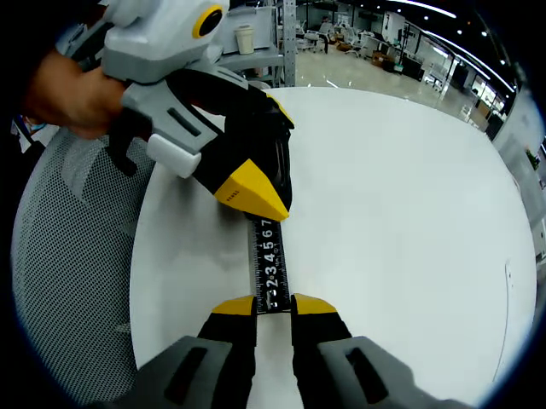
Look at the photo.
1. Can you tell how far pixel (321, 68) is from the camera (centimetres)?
Its depth is about 220.5 centimetres.
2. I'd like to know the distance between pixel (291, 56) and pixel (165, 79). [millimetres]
The distance is about 725 millimetres.
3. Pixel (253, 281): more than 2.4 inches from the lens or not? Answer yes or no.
yes
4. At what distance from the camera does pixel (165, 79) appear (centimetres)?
Approximately 8.7 centimetres.
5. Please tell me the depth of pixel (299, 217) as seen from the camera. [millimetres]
Roughly 165 millimetres.
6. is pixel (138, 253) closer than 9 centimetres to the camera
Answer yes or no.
no
